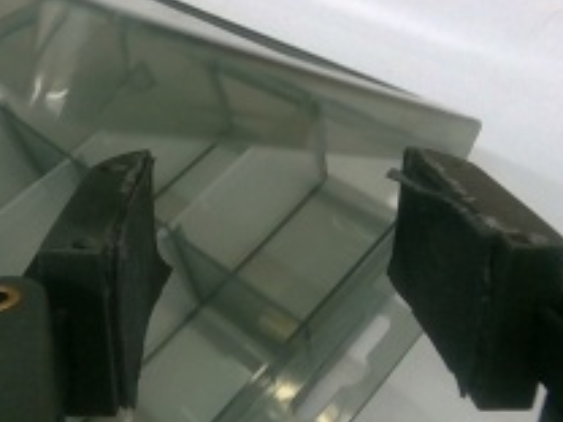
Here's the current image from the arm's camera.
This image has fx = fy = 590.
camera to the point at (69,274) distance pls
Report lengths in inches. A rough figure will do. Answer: Around 3in.
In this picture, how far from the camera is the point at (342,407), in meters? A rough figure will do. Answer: Around 0.13m.
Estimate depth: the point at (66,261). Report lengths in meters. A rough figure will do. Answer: Around 0.07m.
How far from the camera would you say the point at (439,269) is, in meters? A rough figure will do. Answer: Around 0.09m.
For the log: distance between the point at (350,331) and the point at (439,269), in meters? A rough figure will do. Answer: Around 0.05m.
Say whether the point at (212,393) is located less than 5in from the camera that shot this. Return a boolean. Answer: False
